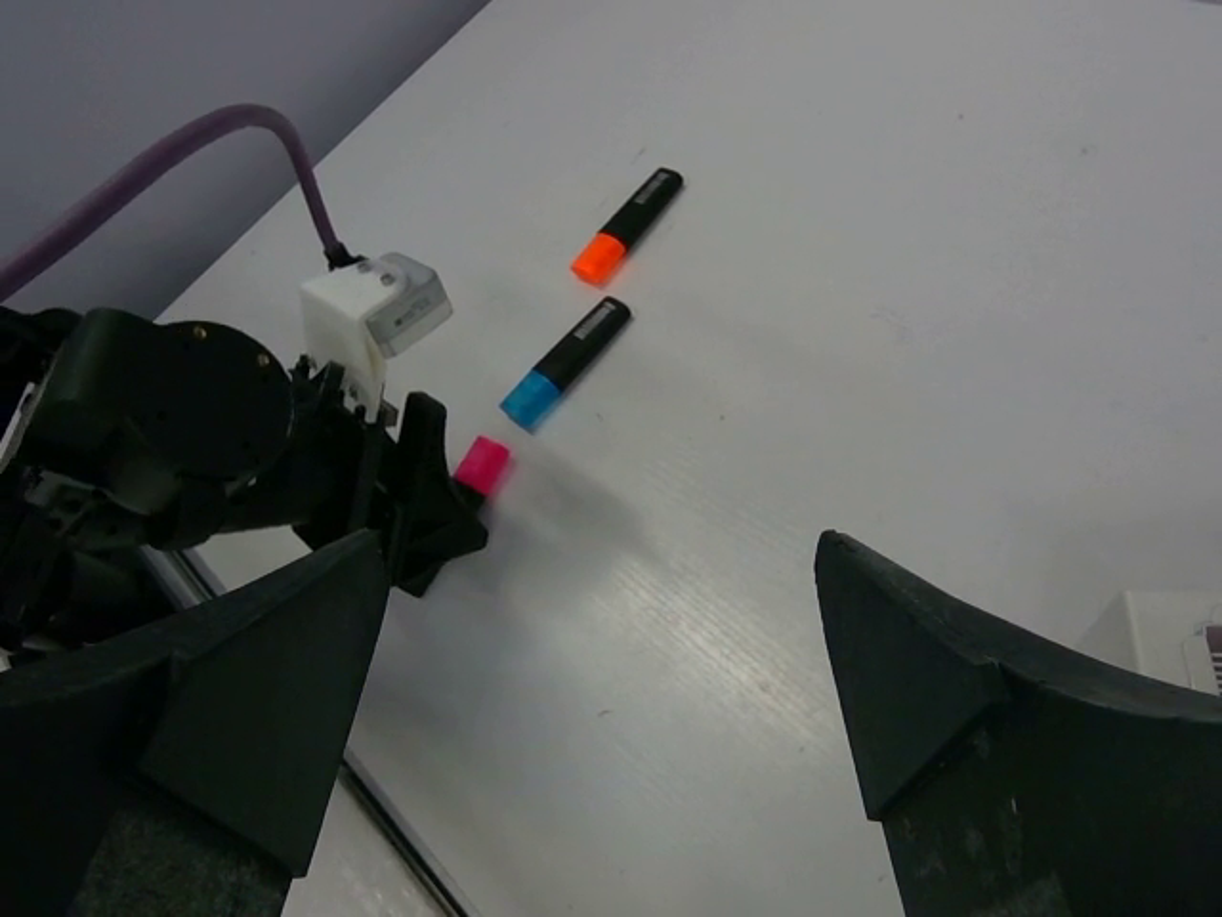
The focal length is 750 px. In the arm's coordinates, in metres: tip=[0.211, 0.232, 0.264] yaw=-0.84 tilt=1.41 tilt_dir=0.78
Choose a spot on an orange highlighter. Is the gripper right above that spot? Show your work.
Orange highlighter: at (638, 214)
Going straight down, the gripper lands at: (777, 749)
Offset right in the image ~ -0.059 m
Offset up in the image ~ 0.351 m
Image right, in the arm's axes = (cos(yaw), sin(yaw)) = (cos(-0.84), sin(-0.84)) = (0.667, -0.745)
Image up, in the arm's axes = (-sin(yaw), cos(yaw)) = (0.745, 0.667)
Move = offset right * image right + offset up * image up = -0.059 * (0.667, -0.745) + 0.351 * (0.745, 0.667) = (0.222, 0.278) m
Target = tip + move = (0.211, 0.232) + (0.222, 0.278) = (0.433, 0.510) m
Length of the move = sqrt(0.222**2 + 0.278**2) = 0.356 m
Lined up (within 0.02 m)? 0.356 >= 0.02, so no
